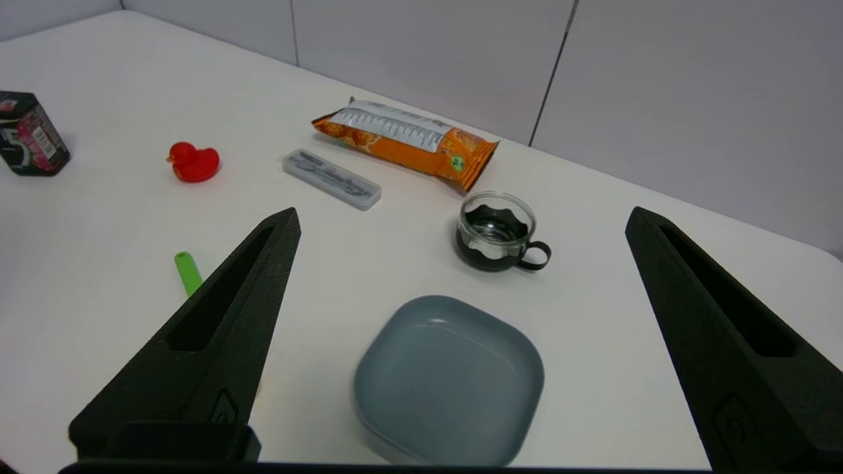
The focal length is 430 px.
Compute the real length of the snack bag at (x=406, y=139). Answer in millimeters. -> Around 205 millimeters.
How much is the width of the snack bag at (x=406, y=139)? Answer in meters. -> Around 0.068 meters.
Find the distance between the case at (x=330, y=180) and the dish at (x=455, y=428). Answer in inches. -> Around 11.9 inches.
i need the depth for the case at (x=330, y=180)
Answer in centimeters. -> Around 49.1 centimeters.
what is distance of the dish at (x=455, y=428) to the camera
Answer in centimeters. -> Around 31.7 centimeters.
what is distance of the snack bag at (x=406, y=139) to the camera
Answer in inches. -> Around 20.1 inches.
